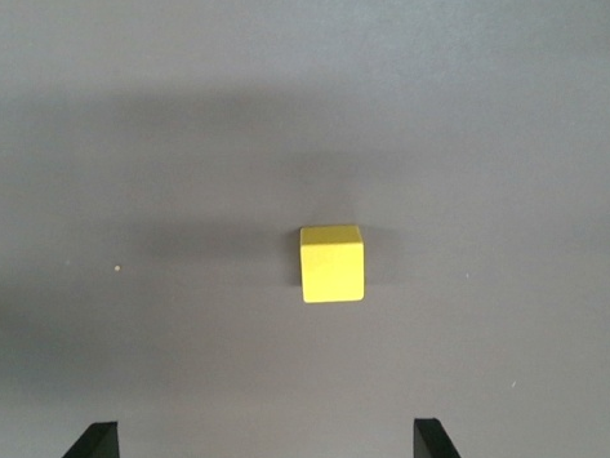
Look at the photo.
Operator: The block located at (332, 265) further away than the surface at (361, 370)? Return a boolean.
Robot: False
Operator: Depth-wise, which is further back, the surface at (458, 106) or the surface at (130, 400)?
Robot: The surface at (130, 400), by depth.
Operator: From the camera's point of view, is the surface at (475, 59) or the surface at (246, 292) farther away?
Robot: My answer is the surface at (246, 292).
